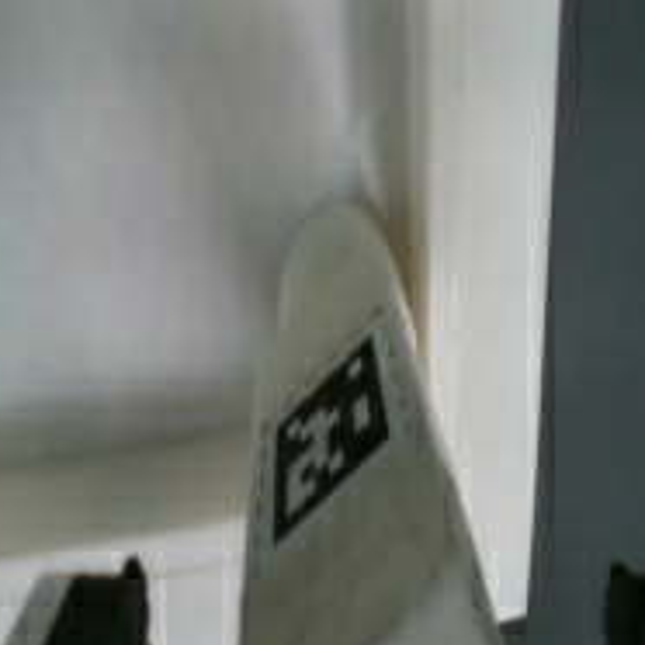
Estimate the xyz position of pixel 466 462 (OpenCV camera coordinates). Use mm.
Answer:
(36, 20, 134)

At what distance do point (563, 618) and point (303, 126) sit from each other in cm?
12.8

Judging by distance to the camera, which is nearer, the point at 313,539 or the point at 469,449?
the point at 313,539

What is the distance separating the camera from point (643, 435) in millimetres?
168

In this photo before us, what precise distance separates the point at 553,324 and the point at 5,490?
15.7 centimetres

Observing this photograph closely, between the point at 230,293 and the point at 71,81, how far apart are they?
1.89 inches

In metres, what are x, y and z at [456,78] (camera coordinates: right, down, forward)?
(0.028, -0.029, 0.113)

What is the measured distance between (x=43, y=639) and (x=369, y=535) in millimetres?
43

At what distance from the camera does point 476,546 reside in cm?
14.0

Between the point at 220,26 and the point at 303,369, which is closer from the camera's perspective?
the point at 303,369

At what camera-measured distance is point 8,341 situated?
0.150 m

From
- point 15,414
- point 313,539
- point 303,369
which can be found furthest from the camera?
point 15,414

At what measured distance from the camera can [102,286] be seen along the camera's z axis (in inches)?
5.80

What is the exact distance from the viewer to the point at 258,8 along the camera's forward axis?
134 mm

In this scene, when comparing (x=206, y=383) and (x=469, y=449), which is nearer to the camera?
(x=469, y=449)

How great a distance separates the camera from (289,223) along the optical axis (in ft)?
0.479

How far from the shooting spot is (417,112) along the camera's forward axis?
12.6 centimetres

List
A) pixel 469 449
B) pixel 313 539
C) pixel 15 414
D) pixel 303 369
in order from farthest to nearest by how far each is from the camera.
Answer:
pixel 15 414
pixel 469 449
pixel 303 369
pixel 313 539

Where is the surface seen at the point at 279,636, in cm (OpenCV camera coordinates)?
(-0.6, 2.3, 7.1)

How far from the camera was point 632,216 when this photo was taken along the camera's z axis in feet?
0.498

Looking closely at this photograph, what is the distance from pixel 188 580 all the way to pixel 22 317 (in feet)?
0.197

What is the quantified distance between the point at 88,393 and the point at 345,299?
0.082 m

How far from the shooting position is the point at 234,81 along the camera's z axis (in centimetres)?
13.7
